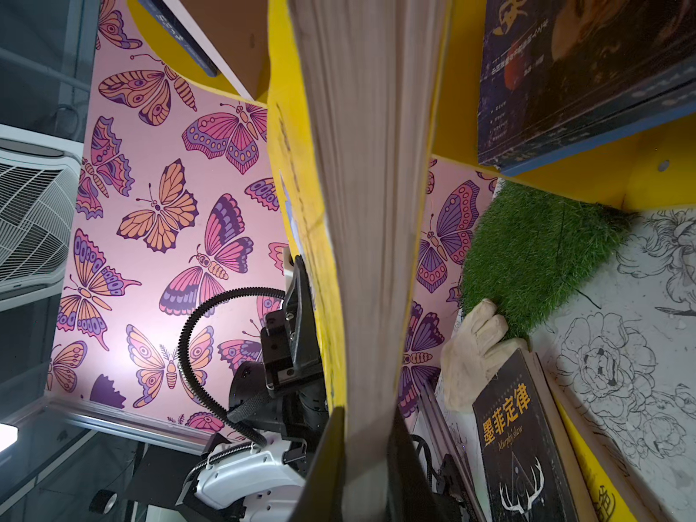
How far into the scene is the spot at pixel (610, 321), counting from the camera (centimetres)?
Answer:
28.3 centimetres
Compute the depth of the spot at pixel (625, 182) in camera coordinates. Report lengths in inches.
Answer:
11.1 inches
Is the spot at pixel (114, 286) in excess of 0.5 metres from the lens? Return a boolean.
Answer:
true
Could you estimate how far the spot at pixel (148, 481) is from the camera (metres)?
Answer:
0.800 metres
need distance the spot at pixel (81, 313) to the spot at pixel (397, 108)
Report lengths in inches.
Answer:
39.3 inches
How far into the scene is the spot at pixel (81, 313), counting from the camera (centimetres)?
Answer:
77.9 centimetres
